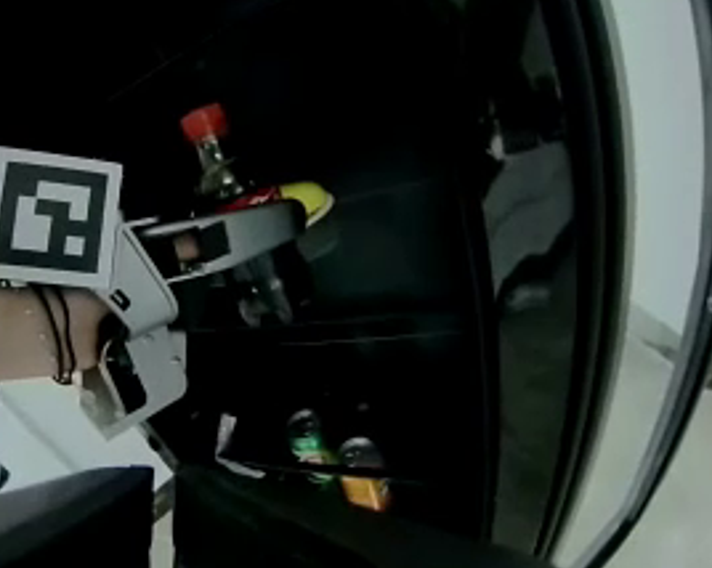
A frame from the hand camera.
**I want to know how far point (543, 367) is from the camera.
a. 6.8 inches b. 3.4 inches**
a. 6.8 inches

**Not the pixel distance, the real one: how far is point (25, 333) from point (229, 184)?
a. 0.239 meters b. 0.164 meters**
b. 0.164 meters

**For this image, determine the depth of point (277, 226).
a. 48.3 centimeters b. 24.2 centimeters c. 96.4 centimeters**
b. 24.2 centimeters

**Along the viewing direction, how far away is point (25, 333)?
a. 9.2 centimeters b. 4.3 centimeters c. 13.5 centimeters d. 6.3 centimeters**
c. 13.5 centimeters

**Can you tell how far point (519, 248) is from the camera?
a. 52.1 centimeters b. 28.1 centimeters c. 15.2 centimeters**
c. 15.2 centimeters

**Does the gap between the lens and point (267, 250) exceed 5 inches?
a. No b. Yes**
b. Yes

